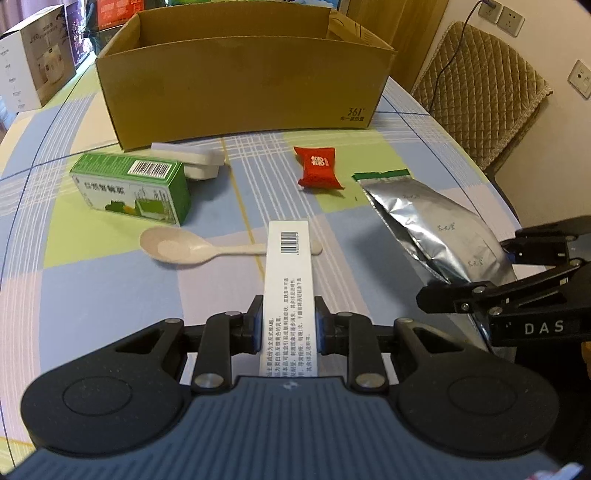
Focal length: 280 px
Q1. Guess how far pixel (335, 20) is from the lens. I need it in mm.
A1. Around 355 mm.

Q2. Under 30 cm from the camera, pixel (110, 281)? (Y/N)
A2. Y

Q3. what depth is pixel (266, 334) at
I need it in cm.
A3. The camera is 12.0 cm from pixel (266, 334).

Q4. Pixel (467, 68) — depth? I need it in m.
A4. About 0.633 m.

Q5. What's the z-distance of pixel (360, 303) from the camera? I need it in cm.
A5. About 22.4 cm from the camera.

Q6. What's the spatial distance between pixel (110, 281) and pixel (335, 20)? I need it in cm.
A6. Around 48.7 cm.

